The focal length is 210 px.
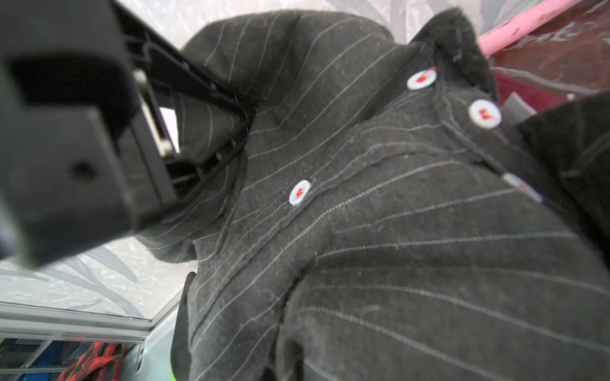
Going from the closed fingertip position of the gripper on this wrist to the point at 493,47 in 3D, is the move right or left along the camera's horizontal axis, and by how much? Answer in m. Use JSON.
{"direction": "right", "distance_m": 0.229}

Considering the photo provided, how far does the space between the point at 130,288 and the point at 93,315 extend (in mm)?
85

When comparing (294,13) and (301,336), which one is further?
(294,13)

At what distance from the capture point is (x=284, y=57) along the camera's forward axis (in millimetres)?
106

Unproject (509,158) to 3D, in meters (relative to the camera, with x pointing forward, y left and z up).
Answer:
(0.063, -0.062, 0.009)

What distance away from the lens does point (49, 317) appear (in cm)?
36.3

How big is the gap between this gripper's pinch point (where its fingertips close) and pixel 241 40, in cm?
12.1

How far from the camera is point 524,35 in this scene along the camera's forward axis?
0.795ft

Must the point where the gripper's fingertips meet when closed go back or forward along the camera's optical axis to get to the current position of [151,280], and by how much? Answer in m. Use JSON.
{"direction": "forward", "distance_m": 0.318}

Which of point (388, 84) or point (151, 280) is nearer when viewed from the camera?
point (388, 84)

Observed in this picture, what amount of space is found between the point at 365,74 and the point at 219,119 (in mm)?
73

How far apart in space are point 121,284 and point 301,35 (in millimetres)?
496

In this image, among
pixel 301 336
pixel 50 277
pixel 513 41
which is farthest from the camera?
pixel 50 277

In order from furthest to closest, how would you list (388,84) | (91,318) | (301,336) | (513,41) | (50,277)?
(91,318) → (50,277) → (513,41) → (388,84) → (301,336)

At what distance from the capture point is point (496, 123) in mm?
66

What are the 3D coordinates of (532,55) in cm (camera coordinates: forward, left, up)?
(23.0, -25.2, 13.7)

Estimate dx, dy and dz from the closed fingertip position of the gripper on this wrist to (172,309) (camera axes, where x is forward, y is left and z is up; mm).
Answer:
(346, 254, -175)

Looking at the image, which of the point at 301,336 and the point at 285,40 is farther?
the point at 285,40

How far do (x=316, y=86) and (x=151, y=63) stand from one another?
0.07m

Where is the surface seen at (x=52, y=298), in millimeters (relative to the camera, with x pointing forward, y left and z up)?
(364, 417, -170)

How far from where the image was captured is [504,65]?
244 mm

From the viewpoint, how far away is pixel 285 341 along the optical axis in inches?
2.66

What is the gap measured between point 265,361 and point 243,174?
0.08 m

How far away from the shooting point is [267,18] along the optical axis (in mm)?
100

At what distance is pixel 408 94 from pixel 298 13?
0.06m

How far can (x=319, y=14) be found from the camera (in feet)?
0.33

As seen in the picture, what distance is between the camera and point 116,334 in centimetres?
41.7
